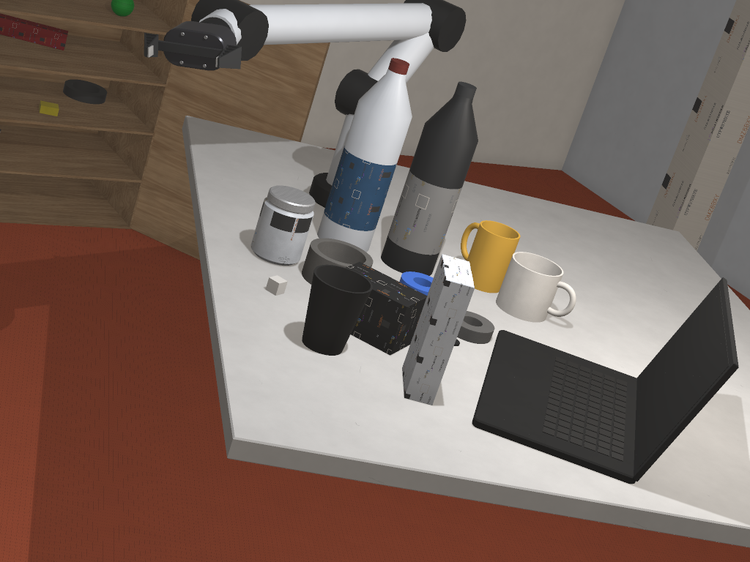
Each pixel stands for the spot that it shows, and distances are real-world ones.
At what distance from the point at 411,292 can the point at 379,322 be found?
0.215ft

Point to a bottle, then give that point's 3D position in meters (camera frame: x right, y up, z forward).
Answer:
(433, 186), at (0.090, 0.147, 2.212)

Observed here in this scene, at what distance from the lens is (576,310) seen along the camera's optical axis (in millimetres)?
2350

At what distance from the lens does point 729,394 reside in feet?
7.284

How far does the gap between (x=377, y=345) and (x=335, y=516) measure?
0.886 meters

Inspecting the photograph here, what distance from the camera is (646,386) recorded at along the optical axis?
2.056 metres

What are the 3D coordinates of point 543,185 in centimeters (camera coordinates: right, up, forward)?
(62.4, 35.5, 529.1)

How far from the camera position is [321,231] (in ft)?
7.517

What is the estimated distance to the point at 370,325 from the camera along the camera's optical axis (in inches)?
77.84

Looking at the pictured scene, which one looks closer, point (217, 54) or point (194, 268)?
point (217, 54)

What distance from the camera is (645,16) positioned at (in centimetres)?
521.6

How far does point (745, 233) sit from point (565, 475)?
320.4cm

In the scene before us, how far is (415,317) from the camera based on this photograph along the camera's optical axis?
6.544 feet

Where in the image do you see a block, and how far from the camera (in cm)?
[276, 285], 203.7 cm

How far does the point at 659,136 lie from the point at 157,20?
2.199 metres

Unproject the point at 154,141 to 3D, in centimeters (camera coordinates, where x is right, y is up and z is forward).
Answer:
(-56.5, 35.8, 366.4)

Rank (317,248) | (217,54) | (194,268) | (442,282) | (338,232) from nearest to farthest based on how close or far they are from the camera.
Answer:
(442,282), (217,54), (317,248), (338,232), (194,268)

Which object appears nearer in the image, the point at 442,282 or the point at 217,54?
the point at 442,282

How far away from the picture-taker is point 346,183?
2.244 metres
